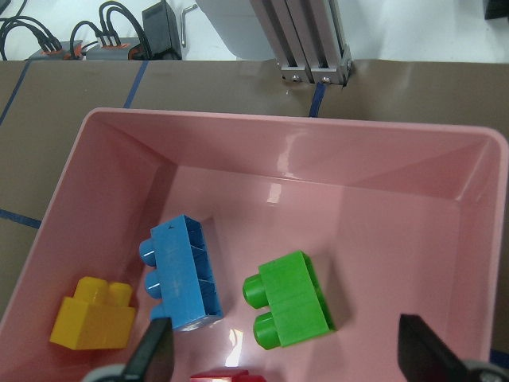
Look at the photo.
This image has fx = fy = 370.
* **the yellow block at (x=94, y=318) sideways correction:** Left 15.0 cm
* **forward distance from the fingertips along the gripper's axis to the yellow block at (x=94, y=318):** 14.6 cm
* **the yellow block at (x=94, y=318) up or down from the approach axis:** Down
